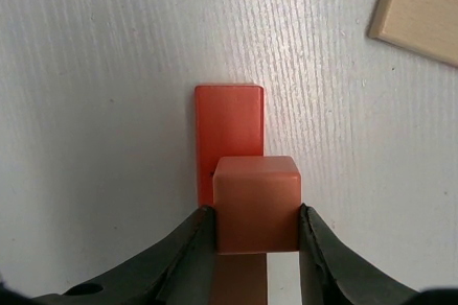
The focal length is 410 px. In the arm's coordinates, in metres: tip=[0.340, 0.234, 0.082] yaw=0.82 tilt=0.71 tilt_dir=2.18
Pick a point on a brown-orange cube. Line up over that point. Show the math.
Brown-orange cube: at (257, 188)
Spot straight below the gripper: (258, 214)
Error right in the image: about 0.000 m
Error up in the image: about 0.012 m
Image right, in the arm's axes = (cos(yaw), sin(yaw)) = (cos(0.82), sin(0.82)) = (0.682, 0.731)
Image up, in the arm's axes = (-sin(yaw), cos(yaw)) = (-0.731, 0.682)
Move = error right * image right + error up * image up = 0.000 * (0.682, 0.731) + 0.012 * (-0.731, 0.682) = (-0.009, 0.008) m
New position = tip + move = (0.340, 0.234) + (-0.009, 0.008) = (0.331, 0.242) m
Length of the move = sqrt((-0.009)^2 + 0.008^2) = 0.012 m
Lined up before the move (within 0.02 m)? 0.012 < 0.02, so yes
